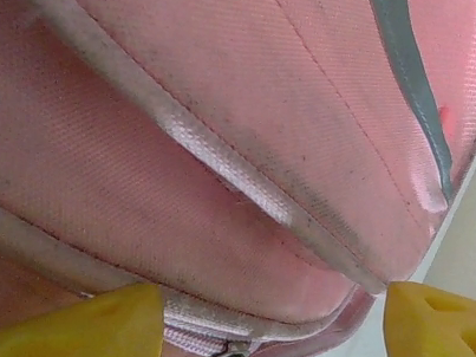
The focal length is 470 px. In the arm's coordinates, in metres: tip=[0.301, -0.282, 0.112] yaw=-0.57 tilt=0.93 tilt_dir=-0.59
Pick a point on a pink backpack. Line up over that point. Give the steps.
Pink backpack: at (288, 104)
Going straight down, the gripper lands at: (197, 261)
Error right in the picture ≈ 0.025 m
Error up in the picture ≈ 0.030 m
Picture right, in the arm's axes = (cos(yaw), sin(yaw)) = (cos(-0.57), sin(-0.57)) = (0.842, -0.540)
Picture up, in the arm's axes = (-sin(yaw), cos(yaw)) = (0.540, 0.842)
Move = error right · picture right + error up · picture up = 0.025 · (0.842, -0.540) + 0.030 · (0.540, 0.842) = (0.037, 0.012) m
Target = tip + move = (0.301, -0.282) + (0.037, 0.012) = (0.338, -0.270) m
Length of the move = √(0.037² + 0.012²) = 0.039 m
Already lined up (within 0.02 m)? 0.039 ≥ 0.02, so no
